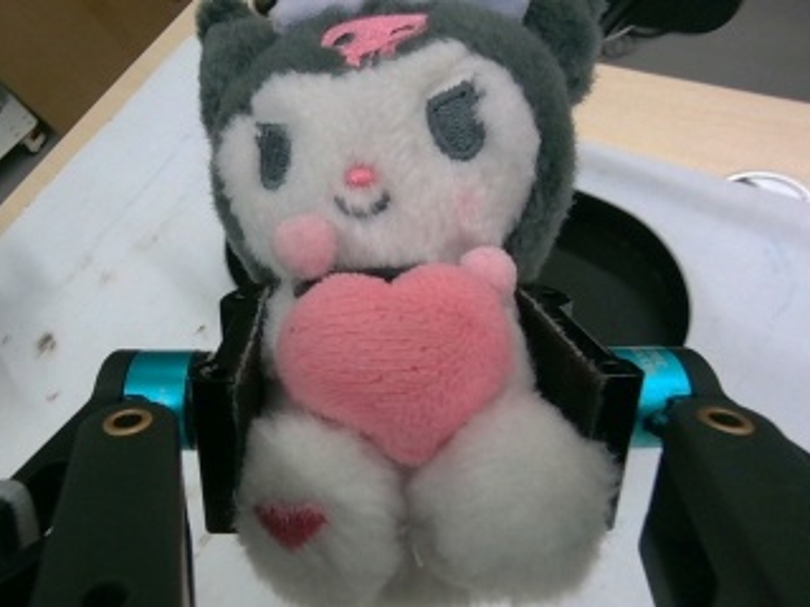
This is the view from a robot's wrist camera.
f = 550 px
Which direction, left or right, must x grow across the image so that the plush toy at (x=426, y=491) gets a larger x than the small red heart at (x=292, y=524)?
right
Suppose the plush toy is moved to where the small red heart at (x=292, y=524) now sits. Which way does it go in the image, right or left?
left
